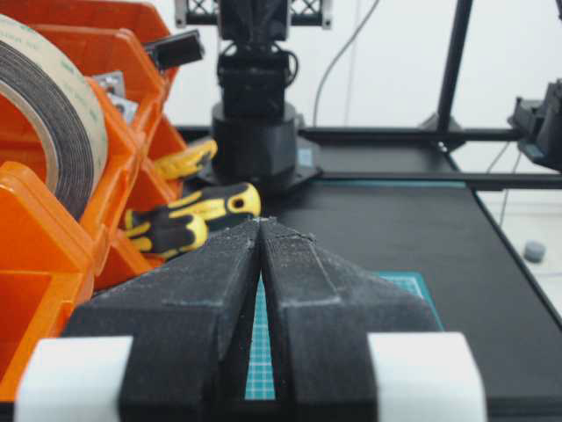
**the point at 181,112 vs the point at 427,288, which is further away
Reply in plain English.**
That's the point at 181,112.

**What's the spatial distance between the point at 398,26 and the point at 513,38? Reply in plain English.**
About 0.37 m.

**Say whether the point at 513,38 sits closer to the lens than the point at 533,114 does.**
No

